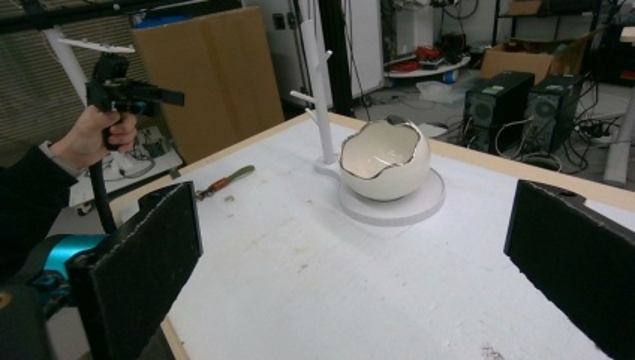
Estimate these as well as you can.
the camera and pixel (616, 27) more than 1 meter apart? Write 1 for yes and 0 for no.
1
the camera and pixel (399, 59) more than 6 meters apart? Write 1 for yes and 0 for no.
0
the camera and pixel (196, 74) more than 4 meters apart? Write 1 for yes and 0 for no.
0
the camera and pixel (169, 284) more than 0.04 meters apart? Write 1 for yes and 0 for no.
1
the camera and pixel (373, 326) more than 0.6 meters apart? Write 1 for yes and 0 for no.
0
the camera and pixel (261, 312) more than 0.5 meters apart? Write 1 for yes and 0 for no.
0
